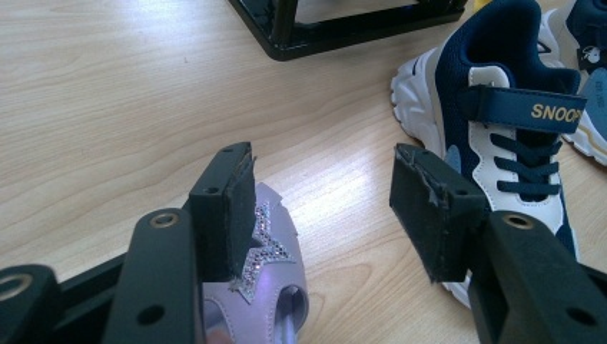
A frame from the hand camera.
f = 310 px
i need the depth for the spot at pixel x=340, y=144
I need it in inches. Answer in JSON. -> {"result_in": 9.6}
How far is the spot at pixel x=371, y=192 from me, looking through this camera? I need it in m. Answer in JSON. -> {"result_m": 0.226}
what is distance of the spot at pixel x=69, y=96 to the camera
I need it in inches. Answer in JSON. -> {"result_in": 8.5}
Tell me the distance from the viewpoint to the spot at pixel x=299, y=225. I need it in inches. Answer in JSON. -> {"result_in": 7.9}
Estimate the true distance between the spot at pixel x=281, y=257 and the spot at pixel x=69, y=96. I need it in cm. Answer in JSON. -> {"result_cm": 19.3}
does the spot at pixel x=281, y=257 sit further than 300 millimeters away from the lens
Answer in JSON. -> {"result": false}
